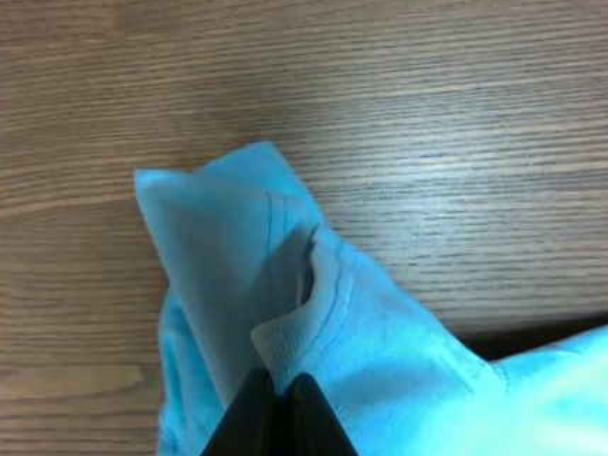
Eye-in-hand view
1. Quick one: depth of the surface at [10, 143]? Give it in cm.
23.5cm
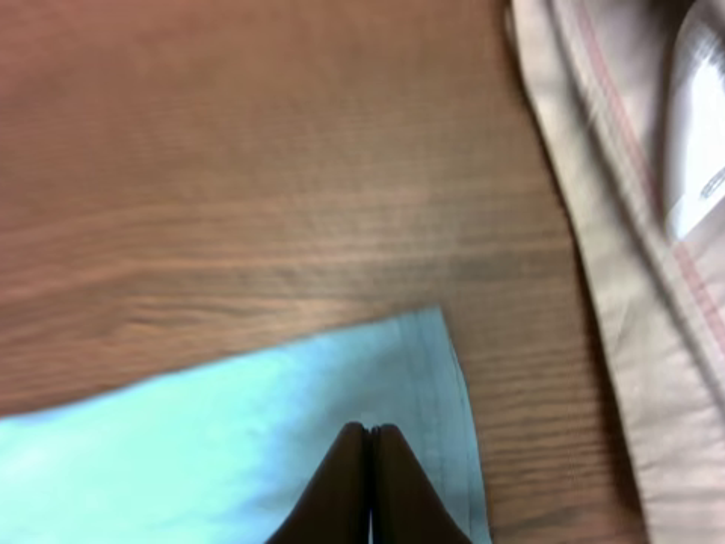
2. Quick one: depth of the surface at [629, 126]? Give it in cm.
14.0cm
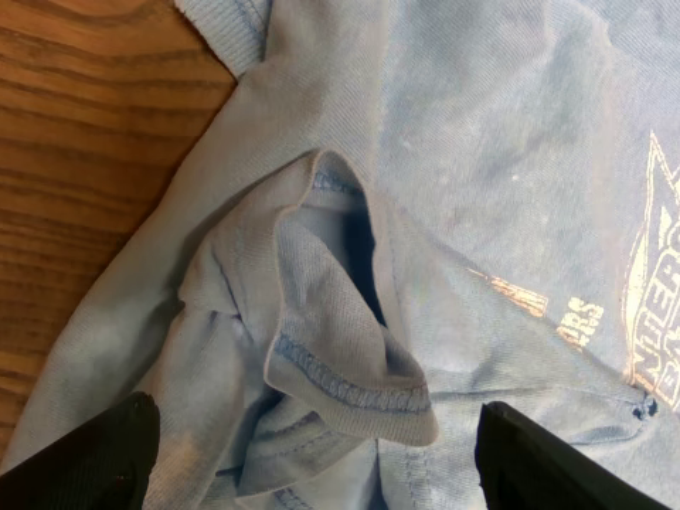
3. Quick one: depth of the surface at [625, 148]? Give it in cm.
16.8cm
